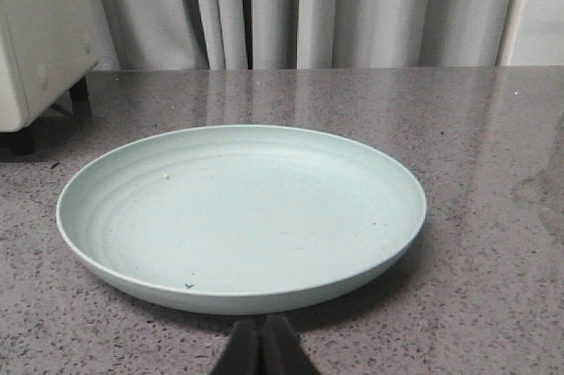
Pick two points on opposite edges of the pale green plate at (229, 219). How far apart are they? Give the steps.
Physical size ≈ 18.6 cm
Edge pixels: (57, 220), (423, 220)
Size in the image = 423 − 57 = 366 px
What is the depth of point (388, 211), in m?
0.293
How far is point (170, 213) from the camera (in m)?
0.302
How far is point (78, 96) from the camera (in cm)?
51.0
